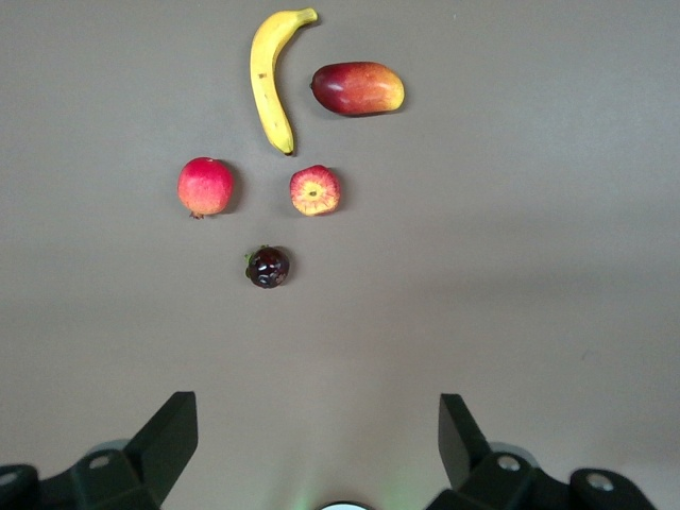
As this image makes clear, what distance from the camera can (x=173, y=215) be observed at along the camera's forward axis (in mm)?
631

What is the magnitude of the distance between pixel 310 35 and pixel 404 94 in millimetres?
152

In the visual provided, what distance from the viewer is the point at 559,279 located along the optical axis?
0.607 m

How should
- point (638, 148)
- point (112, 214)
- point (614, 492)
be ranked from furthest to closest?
1. point (112, 214)
2. point (638, 148)
3. point (614, 492)

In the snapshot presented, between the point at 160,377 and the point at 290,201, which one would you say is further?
the point at 160,377

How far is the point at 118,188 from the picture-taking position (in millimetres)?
628

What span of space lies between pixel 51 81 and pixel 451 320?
695 mm

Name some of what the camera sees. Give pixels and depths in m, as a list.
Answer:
- yellow banana [268, 80]: 0.549 m
- red-and-yellow mango-like fruit [358, 87]: 0.524 m
- apple [316, 190]: 0.549 m
- dark purple fruit [267, 267]: 0.587 m
- larger red-pink round fruit [204, 186]: 0.550 m

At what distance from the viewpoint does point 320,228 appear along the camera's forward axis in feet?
2.032

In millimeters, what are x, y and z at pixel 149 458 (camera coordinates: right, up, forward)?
(-55, -57, 116)

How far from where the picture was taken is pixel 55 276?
0.664 m

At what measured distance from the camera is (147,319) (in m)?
0.669

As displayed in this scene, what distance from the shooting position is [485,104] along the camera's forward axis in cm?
56.6

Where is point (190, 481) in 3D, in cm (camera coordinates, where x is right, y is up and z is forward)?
(-27.2, -39.6, 72.7)

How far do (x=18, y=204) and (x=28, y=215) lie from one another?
0.021 metres

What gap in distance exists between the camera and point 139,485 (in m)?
0.089

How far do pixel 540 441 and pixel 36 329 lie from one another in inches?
33.59

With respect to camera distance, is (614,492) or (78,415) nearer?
(614,492)
